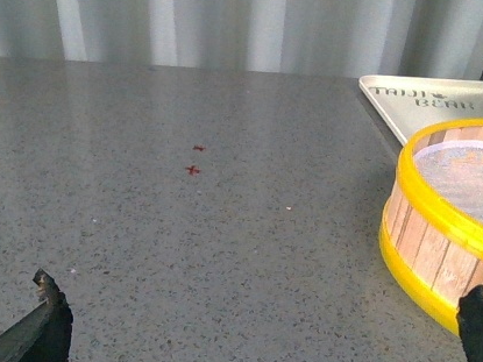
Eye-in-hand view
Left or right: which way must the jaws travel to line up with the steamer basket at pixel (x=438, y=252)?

For the steamer basket, it's right.

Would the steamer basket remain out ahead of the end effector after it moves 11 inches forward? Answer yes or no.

No

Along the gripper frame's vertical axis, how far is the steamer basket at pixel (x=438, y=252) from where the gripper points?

It's 3.1 inches down.

